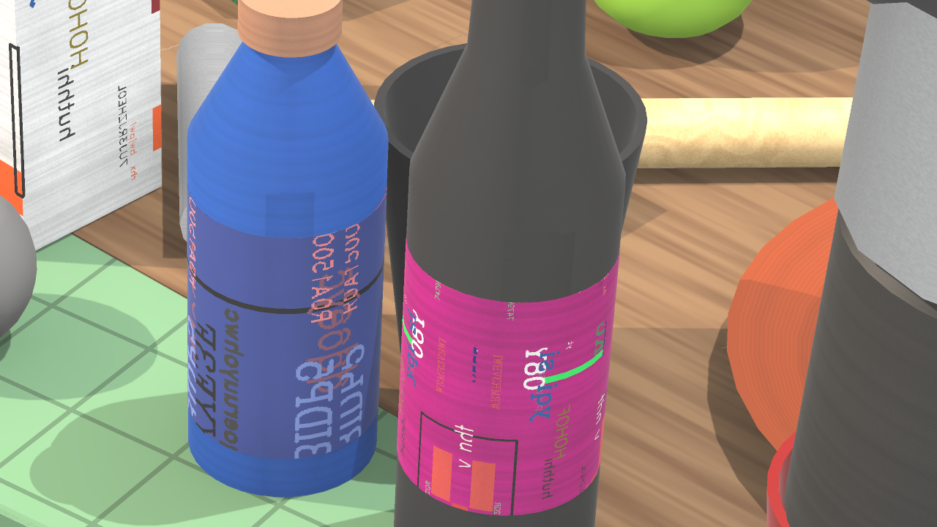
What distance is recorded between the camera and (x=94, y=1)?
41.10 inches

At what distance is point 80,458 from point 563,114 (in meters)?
0.224

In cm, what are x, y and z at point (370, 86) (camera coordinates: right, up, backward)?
(-3.6, 6.5, -117.3)

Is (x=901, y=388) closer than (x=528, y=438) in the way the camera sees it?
Yes

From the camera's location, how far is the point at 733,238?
110.2 cm

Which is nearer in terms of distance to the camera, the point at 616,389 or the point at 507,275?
the point at 507,275

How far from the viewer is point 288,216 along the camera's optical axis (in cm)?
91.7

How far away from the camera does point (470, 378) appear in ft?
2.905

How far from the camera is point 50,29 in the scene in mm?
1034

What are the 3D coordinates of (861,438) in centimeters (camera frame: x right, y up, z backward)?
(6.1, -2.7, -49.0)

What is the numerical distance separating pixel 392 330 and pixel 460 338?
17.1 centimetres

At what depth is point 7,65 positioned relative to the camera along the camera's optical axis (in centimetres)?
103.3

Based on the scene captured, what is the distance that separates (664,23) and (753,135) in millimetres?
82

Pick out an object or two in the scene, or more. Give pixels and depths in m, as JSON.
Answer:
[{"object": "bottle", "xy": [285, 258], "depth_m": 0.925}]

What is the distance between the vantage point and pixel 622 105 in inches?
38.84

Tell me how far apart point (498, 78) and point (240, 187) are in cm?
10.4

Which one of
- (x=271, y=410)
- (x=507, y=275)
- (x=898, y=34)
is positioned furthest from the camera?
(x=271, y=410)

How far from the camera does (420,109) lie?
3.279 ft
